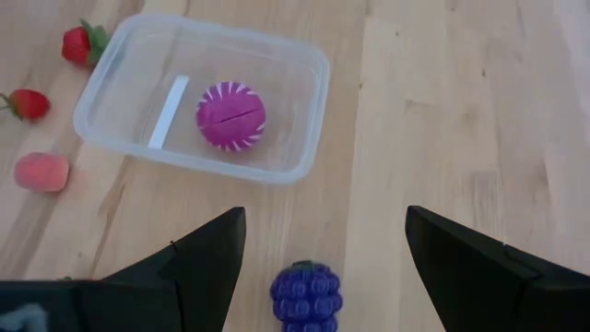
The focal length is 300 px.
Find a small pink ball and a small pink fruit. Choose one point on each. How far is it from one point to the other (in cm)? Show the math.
Small pink ball: pixel (230, 115), depth ≈ 22.4 cm
Small pink fruit: pixel (41, 169), depth ≈ 22.3 cm
Difference across the image ≈ 14.9 cm
Depth difference = 22.4 - 22.3 = 0.1 cm
Distance = √(difference across the image² + depth difference²) = √(14.9² + 0.1²) = 14.9 cm
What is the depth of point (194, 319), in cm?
6.7
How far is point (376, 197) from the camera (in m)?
0.259
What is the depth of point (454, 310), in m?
0.078
